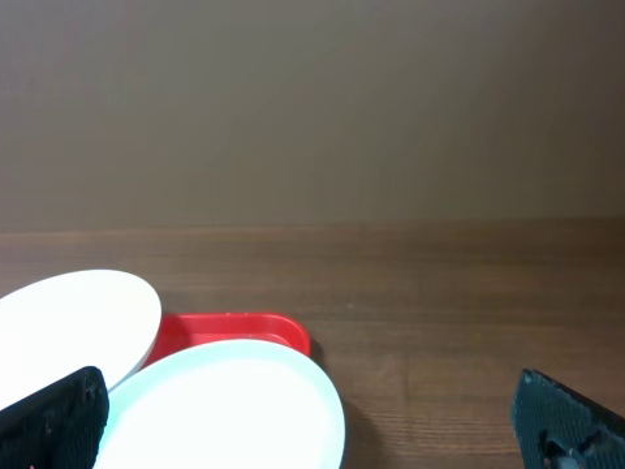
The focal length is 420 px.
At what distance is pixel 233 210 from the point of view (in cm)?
62.4

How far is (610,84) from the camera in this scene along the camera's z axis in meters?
0.520

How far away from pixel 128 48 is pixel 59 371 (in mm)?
389

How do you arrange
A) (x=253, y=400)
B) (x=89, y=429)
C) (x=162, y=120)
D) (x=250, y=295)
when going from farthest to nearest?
(x=162, y=120) > (x=250, y=295) > (x=253, y=400) > (x=89, y=429)

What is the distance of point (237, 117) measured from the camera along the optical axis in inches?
22.03

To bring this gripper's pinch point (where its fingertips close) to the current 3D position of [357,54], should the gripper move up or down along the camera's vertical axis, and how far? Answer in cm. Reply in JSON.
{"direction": "up", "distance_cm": 25.6}

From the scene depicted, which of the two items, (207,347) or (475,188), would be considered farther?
(475,188)

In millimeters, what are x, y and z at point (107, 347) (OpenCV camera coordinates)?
(-185, 101, 378)

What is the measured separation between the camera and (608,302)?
0.424 metres

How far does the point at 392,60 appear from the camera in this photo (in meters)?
0.519

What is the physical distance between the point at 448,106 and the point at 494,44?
0.085 meters

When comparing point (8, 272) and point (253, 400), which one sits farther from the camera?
point (8, 272)

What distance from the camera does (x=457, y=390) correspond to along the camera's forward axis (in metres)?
0.331

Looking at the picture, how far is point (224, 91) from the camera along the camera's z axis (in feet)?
1.788

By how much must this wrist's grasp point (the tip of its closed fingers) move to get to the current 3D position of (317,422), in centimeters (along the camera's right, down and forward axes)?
(0.4, 9.2, 19.0)

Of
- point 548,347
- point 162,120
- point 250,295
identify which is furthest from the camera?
point 162,120

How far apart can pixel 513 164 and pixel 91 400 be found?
595 mm

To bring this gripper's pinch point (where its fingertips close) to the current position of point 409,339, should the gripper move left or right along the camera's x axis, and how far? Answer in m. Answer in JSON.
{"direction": "right", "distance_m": 0.090}

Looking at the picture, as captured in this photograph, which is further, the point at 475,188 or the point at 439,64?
the point at 475,188

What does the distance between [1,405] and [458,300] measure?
1.364 feet

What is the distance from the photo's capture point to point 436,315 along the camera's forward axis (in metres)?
0.418

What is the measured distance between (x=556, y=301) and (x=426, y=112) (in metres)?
0.274

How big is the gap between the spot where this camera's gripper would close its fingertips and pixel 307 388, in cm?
22.3

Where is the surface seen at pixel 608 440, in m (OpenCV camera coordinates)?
(0.047, 0.032, 0.066)

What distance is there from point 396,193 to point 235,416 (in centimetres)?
39.2

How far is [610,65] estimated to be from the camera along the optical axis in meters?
0.511

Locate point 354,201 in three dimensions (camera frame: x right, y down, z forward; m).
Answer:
(0.061, -0.048, 0.609)
